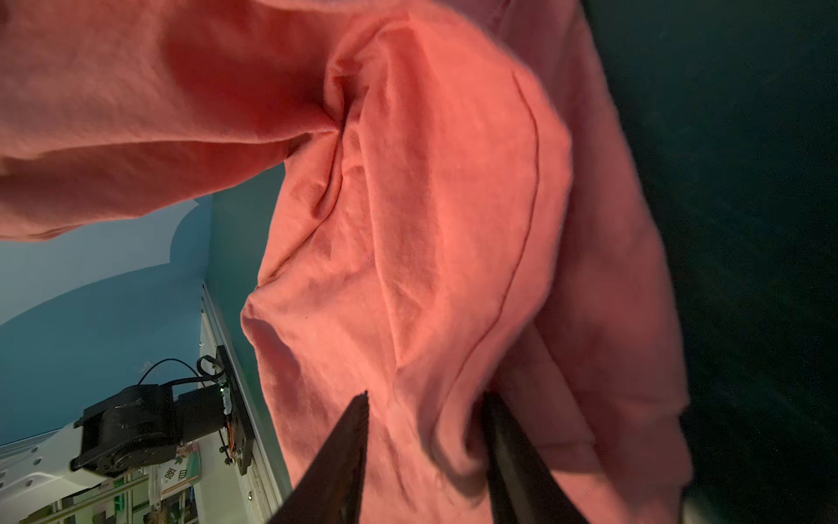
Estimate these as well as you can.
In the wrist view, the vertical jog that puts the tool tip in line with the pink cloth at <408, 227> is 0.039 m up.
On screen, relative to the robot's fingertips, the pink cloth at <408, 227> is higher.
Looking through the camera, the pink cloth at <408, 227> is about 0.122 m away.
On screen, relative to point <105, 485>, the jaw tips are higher.
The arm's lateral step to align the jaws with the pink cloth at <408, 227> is 0.004 m left.
